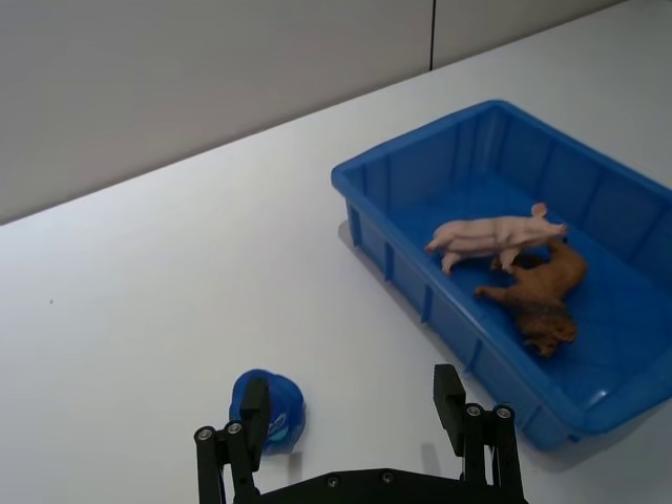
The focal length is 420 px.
[request] What's the camera depth reading for the spot at <210, 264> in centimetres? Round it. Answer in JSON.
[reply] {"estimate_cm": 37}
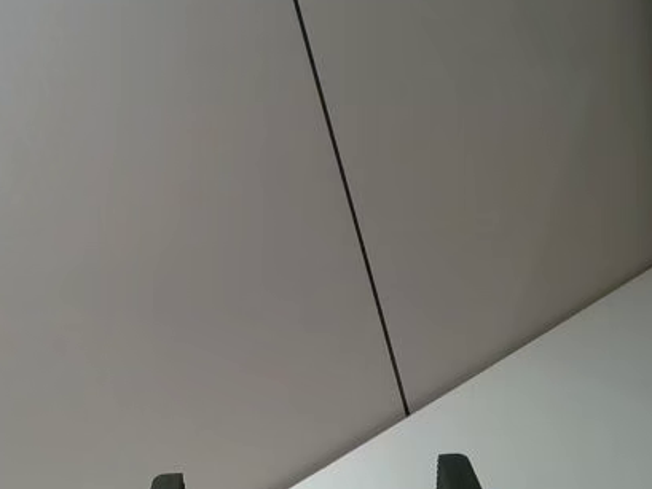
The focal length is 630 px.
[request] What's the camera depth reading for the spot at <447, 249> in centimetres? Round it. Answer in JSON.
[reply] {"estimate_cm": 62}
